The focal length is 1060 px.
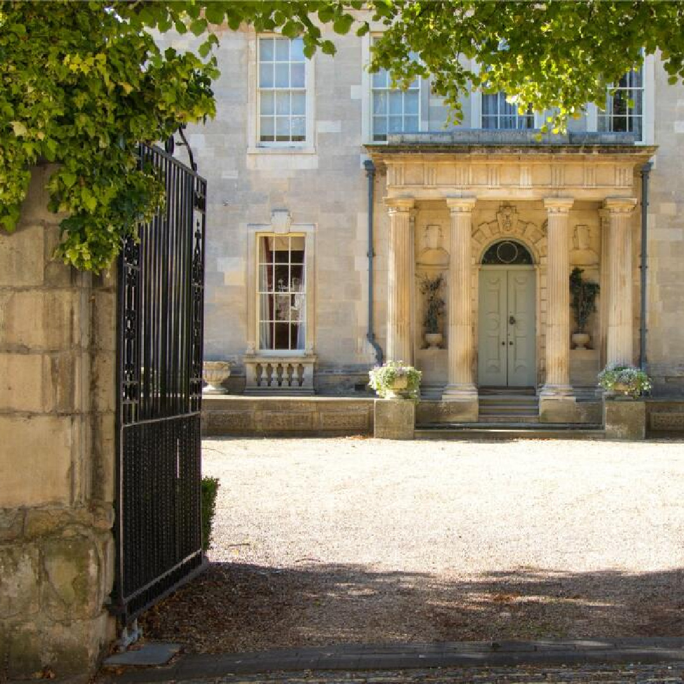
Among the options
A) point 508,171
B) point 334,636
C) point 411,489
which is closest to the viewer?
point 334,636

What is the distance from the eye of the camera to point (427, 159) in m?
20.4

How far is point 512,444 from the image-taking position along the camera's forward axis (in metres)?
18.0

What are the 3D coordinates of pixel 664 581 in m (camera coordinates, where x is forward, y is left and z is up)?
(7.64, -2.32, -1.73)

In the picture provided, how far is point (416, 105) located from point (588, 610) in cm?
1702

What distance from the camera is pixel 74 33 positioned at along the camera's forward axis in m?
5.28

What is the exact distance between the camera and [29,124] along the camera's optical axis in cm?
523

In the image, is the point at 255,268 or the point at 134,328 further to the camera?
the point at 255,268

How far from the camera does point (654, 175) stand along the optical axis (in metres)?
22.0

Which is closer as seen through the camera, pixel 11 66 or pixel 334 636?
pixel 11 66

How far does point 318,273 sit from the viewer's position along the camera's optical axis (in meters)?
22.3

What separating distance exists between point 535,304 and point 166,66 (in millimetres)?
17234

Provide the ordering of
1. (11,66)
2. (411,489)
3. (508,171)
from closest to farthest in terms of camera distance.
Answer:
(11,66), (411,489), (508,171)

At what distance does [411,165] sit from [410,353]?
3642 mm

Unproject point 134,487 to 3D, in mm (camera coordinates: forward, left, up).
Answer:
(6020, 1179, -830)

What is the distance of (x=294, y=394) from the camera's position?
21.8 meters

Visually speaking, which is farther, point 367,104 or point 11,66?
point 367,104

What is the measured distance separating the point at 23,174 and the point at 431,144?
15616 mm

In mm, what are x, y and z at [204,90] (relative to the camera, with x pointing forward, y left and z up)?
(6117, 792, 1454)

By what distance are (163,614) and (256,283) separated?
16.1 metres

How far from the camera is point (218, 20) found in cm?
592

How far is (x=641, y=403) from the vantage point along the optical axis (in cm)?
1897

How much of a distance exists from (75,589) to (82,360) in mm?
1188
